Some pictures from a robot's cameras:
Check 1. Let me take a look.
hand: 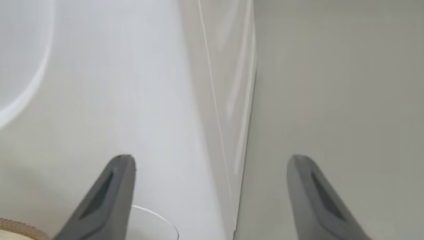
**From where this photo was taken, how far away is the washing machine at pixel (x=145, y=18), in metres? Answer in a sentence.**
Looking through the camera, the washing machine at pixel (x=145, y=18) is about 0.228 meters away.

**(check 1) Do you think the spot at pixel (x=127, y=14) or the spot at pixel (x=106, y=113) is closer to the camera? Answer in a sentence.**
The spot at pixel (x=127, y=14) and the spot at pixel (x=106, y=113) differ in depth, and the closer of them is the spot at pixel (x=127, y=14).

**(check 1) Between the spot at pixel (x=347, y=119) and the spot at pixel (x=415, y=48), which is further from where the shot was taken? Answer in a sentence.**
Of the spot at pixel (x=415, y=48) and the spot at pixel (x=347, y=119), the camera is farther from the spot at pixel (x=415, y=48).

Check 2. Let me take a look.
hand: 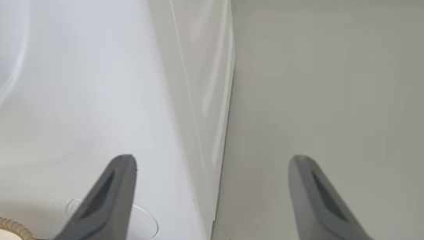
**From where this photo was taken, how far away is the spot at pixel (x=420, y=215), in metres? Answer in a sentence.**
The distance between the camera and the spot at pixel (x=420, y=215) comes out to 0.477 meters.

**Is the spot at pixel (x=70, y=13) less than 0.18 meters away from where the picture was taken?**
no

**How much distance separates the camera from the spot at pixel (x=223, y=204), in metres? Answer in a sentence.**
In this image, the depth of the spot at pixel (x=223, y=204) is roughly 0.514 meters.

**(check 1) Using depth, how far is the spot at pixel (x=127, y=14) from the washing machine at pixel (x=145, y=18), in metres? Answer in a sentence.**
A straight line from the spot at pixel (x=127, y=14) to the washing machine at pixel (x=145, y=18) would be 0.011 meters long.

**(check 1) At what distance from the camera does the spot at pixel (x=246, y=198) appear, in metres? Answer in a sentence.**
The spot at pixel (x=246, y=198) has a depth from the camera of 0.520 meters.

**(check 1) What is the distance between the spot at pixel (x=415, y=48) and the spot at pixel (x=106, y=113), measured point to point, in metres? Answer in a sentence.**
A straight line from the spot at pixel (x=415, y=48) to the spot at pixel (x=106, y=113) would be 0.647 meters long.

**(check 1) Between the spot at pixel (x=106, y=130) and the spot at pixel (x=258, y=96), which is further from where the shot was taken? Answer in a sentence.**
When the spot at pixel (x=258, y=96) and the spot at pixel (x=106, y=130) are compared by camera distance, the farther is the spot at pixel (x=258, y=96).

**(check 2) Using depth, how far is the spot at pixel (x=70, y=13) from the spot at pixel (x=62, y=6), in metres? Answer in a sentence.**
Measured in 3D, the distance from the spot at pixel (x=70, y=13) to the spot at pixel (x=62, y=6) is 0.006 meters.

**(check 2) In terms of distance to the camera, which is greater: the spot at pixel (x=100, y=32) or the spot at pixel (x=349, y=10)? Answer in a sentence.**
Of the spot at pixel (x=100, y=32) and the spot at pixel (x=349, y=10), the one with the larger depth is the spot at pixel (x=349, y=10).

